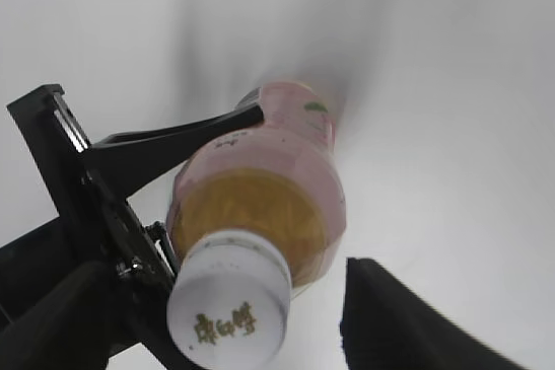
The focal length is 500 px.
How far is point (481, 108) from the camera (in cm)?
28.4
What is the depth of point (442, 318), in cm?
9.1
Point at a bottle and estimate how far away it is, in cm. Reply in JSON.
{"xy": [256, 216], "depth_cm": 14.4}
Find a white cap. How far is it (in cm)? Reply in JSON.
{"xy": [231, 295], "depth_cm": 11.8}
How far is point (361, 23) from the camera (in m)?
0.295
